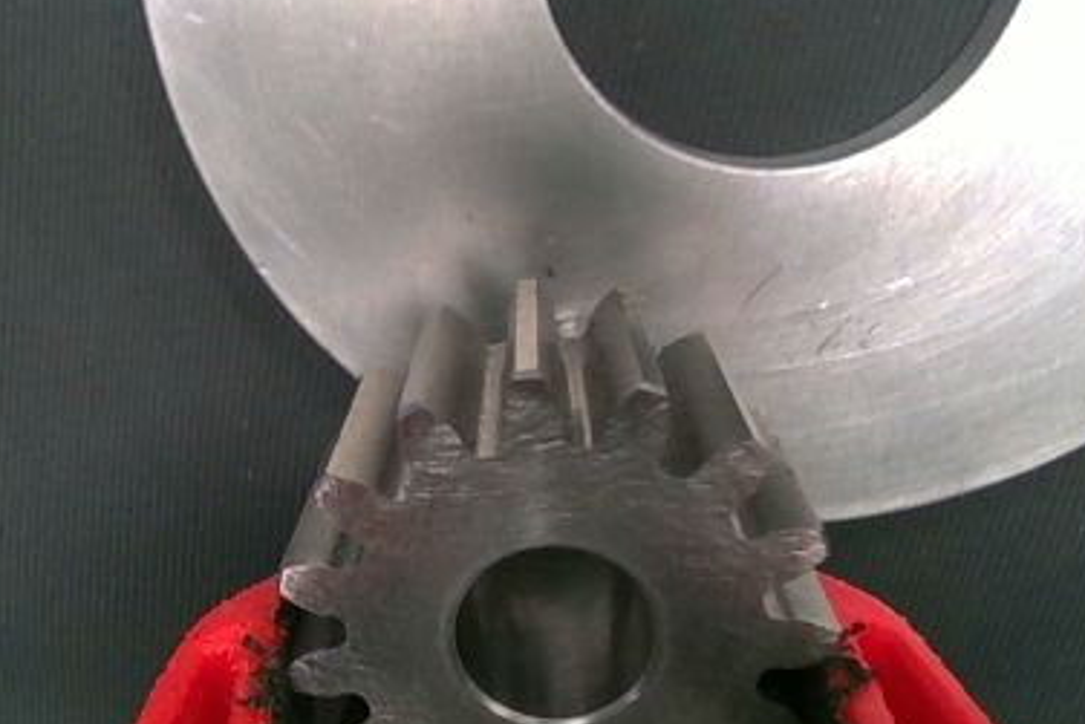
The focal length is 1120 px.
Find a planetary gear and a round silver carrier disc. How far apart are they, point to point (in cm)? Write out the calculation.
Planetary gear: pixel (584, 589), depth ≈ 9.0 cm
Round silver carrier disc: pixel (947, 295), depth ≈ 12.4 cm
Gap in the image plane ≈ 5.2 cm
Depth gap = 12.4 - 9.0 = 3.4 cm
Straight-line distance = √(gap in the image plane² + depth gap²) = √(5.2² + 3.4²) = 6.2 cm
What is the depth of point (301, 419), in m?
0.143
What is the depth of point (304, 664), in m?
0.085
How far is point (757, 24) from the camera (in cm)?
12.3
